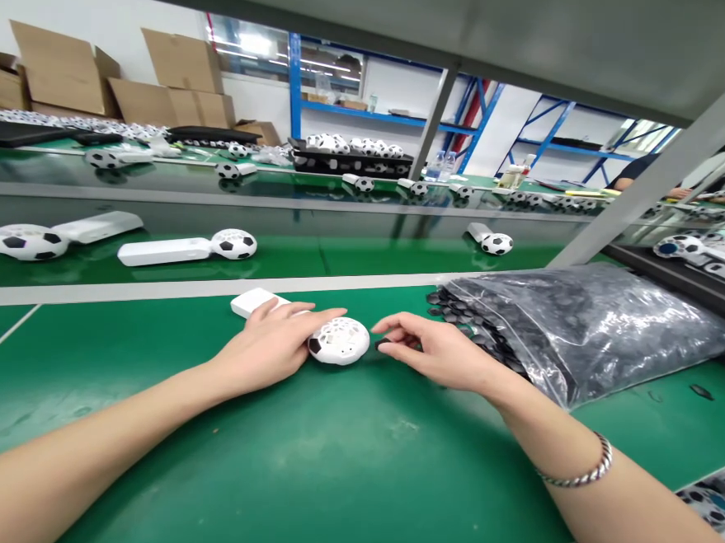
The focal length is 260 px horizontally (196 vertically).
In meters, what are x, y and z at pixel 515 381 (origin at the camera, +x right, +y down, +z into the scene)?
(0.122, 0.116, 0.197)

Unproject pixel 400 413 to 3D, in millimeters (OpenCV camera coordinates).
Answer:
(37, 186, 249)

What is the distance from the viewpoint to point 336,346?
25.1 cm

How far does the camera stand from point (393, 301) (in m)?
0.40

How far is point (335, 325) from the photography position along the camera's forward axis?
0.867 ft

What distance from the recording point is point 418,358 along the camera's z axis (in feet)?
0.73

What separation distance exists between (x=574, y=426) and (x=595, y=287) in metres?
0.31

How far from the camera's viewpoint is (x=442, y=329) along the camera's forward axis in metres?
0.22

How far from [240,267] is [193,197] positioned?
28.56 inches

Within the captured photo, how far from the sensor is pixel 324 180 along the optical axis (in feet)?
3.53

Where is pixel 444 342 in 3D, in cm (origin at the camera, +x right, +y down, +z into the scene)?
(7.0, 8.0, 21.4)

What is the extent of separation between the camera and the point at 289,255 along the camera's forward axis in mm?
568

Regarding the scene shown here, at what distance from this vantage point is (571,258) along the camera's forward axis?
0.49 metres

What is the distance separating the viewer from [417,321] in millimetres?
239
